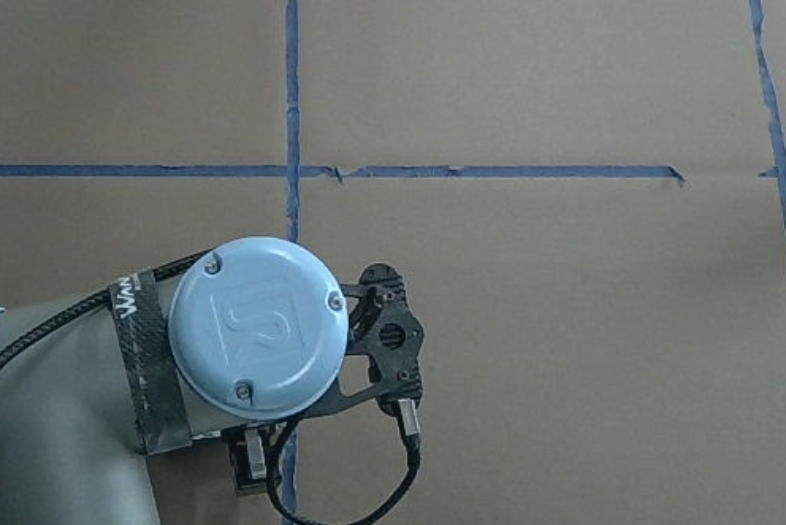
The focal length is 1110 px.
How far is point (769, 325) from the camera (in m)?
0.853
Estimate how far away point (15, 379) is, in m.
0.466
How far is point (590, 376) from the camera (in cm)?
83.6
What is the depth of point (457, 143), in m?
0.905
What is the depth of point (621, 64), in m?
0.935
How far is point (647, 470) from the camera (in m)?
0.818
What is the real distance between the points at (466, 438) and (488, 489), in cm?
4.0
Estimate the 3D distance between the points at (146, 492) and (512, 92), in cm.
56.5
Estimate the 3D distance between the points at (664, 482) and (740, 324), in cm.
14.2
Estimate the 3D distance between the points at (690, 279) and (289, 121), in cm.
34.5
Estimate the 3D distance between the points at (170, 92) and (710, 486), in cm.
52.5
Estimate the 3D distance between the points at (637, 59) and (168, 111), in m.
0.397
